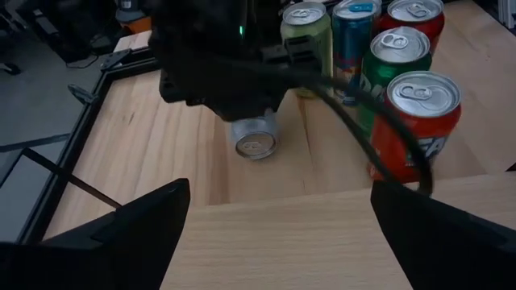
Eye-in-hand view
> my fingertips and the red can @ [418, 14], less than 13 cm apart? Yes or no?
No.
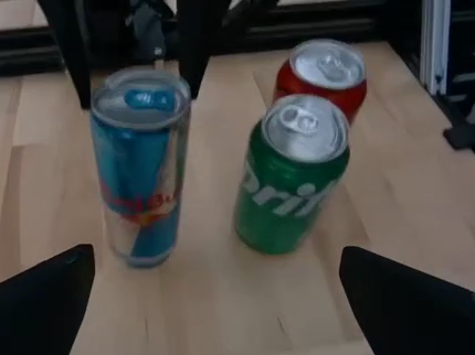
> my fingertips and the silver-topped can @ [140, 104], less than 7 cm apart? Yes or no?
No.
